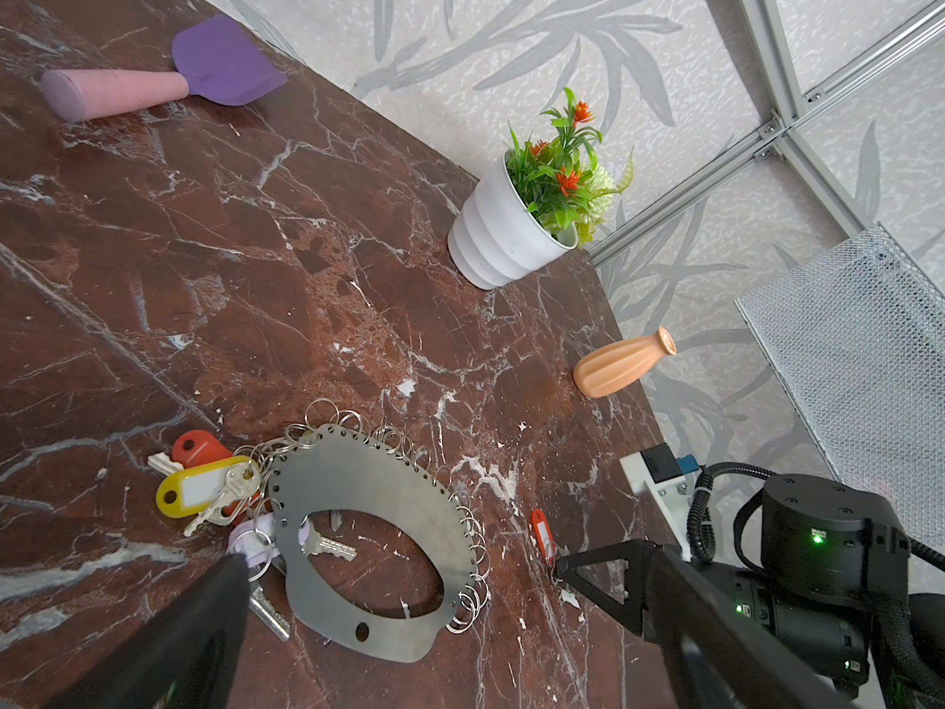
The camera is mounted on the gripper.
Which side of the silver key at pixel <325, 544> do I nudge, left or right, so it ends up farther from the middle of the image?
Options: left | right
right
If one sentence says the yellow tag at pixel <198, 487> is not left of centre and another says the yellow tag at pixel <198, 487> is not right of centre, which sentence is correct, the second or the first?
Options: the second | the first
the second
